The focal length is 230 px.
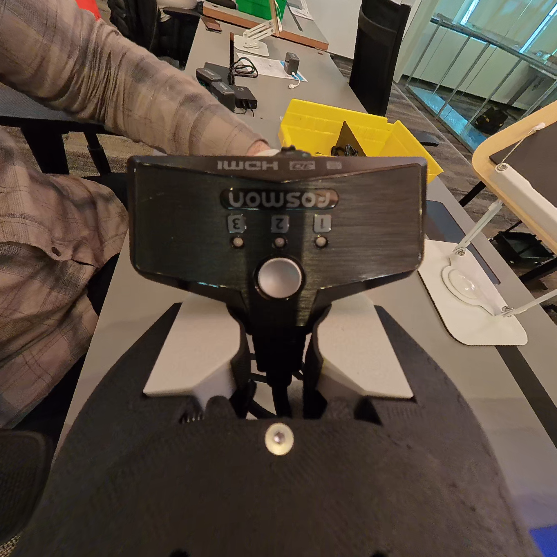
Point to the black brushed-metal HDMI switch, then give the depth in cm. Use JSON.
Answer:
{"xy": [277, 223], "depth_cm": 7.6}

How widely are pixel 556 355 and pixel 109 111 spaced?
795mm

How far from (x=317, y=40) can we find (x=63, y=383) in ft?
6.698

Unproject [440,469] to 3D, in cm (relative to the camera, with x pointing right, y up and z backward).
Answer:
(3.2, -3.7, -4.6)

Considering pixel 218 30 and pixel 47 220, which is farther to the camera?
pixel 218 30

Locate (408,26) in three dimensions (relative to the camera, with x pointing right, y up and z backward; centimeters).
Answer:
(205.2, 398.7, -369.4)

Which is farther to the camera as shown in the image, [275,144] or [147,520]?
[275,144]

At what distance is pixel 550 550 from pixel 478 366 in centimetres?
18.6

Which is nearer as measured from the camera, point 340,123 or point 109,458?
point 109,458

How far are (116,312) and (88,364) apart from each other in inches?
2.39

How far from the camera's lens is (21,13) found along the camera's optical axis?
236mm

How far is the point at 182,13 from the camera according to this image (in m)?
1.540

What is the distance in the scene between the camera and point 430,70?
4.130 m

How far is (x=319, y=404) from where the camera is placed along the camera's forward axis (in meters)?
0.219

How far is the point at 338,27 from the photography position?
12.483 ft

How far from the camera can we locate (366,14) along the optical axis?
1.065m

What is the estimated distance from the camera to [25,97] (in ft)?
1.351

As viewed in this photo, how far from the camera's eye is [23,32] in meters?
0.243
